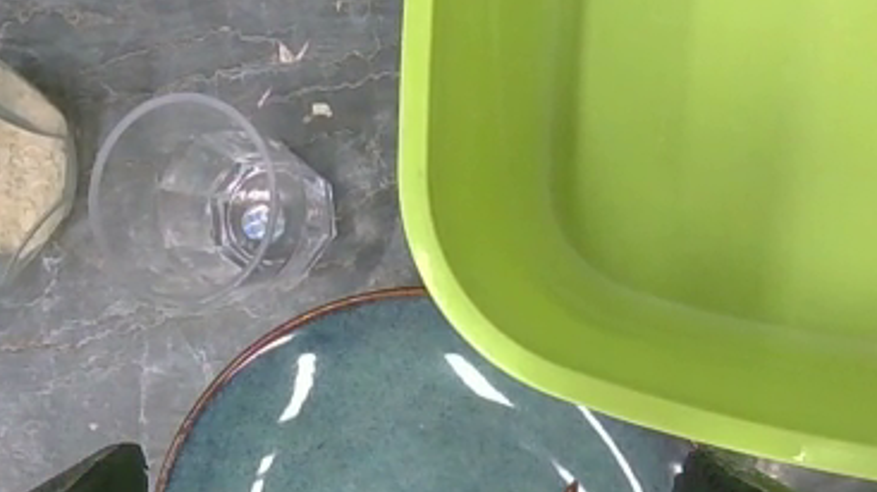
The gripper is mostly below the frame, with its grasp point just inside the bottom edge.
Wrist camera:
claw tip to the lime-green tub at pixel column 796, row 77 distance:
217mm
the blue plate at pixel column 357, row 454 forward offset from fingertips along the tool axis:
105mm
the blue plate side relative to gripper (left/right):
left
